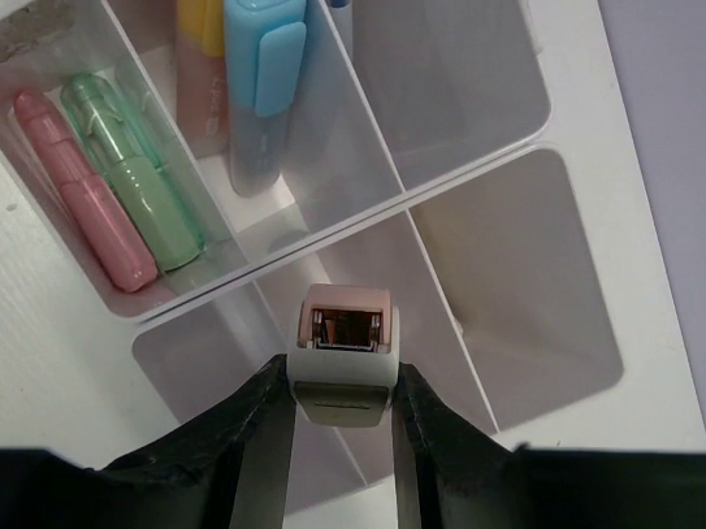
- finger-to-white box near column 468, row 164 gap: 7.5cm.
